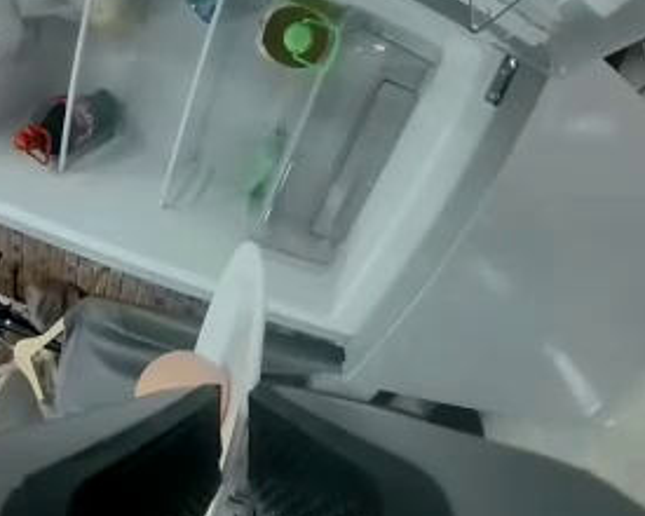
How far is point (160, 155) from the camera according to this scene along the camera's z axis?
0.73 m

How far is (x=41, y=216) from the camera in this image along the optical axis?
15.92 inches

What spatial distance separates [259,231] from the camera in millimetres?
581

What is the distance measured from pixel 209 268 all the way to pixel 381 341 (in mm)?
262

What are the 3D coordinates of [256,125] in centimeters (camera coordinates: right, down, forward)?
(-14.4, -30.6, 77.3)

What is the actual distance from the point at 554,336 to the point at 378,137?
1.299 feet

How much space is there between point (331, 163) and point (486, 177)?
0.23 m

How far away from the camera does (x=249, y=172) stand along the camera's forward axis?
28.14 inches

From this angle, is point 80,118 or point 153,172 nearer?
point 80,118

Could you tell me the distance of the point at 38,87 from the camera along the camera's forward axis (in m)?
0.57

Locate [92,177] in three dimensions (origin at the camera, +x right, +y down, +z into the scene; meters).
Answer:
(-0.413, -0.144, 0.542)

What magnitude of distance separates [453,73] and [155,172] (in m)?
0.57

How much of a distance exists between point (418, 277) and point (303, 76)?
51.7 centimetres

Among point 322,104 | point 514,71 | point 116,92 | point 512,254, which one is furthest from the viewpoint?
point 116,92

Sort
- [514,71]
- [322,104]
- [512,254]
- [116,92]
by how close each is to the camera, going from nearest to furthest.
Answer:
[514,71] → [512,254] → [322,104] → [116,92]

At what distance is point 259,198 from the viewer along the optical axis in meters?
0.74

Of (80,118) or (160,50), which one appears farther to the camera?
(160,50)

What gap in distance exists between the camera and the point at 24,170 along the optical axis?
0.46 m

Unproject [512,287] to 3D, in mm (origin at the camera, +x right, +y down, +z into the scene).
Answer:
(242, 40, 447)

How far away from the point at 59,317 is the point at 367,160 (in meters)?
0.73

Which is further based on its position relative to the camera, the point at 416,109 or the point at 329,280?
the point at 329,280

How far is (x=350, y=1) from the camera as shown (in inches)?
15.77

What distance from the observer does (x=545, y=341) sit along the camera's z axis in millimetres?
516
